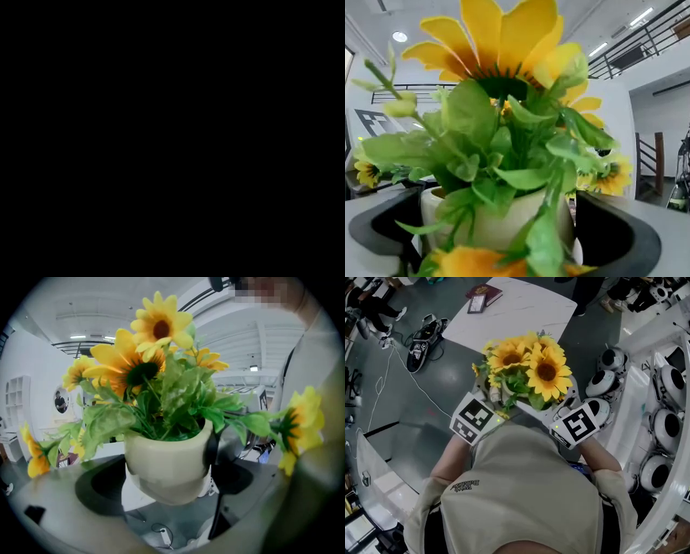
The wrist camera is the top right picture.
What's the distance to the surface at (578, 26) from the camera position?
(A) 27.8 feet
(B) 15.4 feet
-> (B) 15.4 feet
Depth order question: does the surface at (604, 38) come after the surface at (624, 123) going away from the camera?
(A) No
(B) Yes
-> (B) Yes
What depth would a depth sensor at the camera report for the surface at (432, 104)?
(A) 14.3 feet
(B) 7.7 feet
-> (A) 14.3 feet
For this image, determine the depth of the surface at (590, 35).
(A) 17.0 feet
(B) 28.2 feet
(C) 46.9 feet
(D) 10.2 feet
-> (A) 17.0 feet
